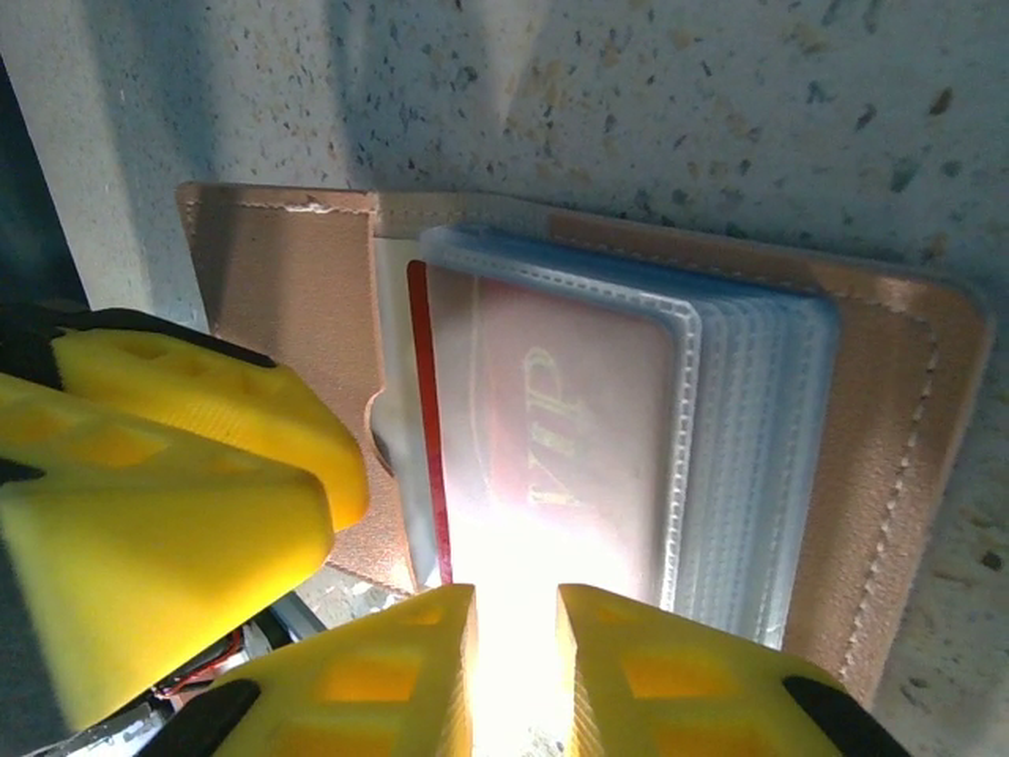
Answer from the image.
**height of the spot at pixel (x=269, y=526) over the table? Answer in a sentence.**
Relative to the table, the height of the spot at pixel (x=269, y=526) is 0.05 meters.

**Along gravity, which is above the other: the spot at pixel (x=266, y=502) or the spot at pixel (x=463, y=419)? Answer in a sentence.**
Of the spot at pixel (x=266, y=502) and the spot at pixel (x=463, y=419), the spot at pixel (x=266, y=502) is higher.

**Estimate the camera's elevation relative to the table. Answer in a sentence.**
The camera is 0.07 meters above the table.

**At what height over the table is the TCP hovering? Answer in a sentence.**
To bring its tips level with the table, the hand must descend 0.03 meters.

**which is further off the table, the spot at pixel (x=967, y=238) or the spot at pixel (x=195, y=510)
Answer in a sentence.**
Of the spot at pixel (x=967, y=238) and the spot at pixel (x=195, y=510), the spot at pixel (x=195, y=510) is higher.

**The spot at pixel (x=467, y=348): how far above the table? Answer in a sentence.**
Measured up from the table, the spot at pixel (x=467, y=348) is at 0.02 meters.

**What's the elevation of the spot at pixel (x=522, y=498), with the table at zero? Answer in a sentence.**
The spot at pixel (x=522, y=498) is 0.02 meters above the table.

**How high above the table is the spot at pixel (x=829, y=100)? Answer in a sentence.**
The spot at pixel (x=829, y=100) is 0.00 meters above the table.

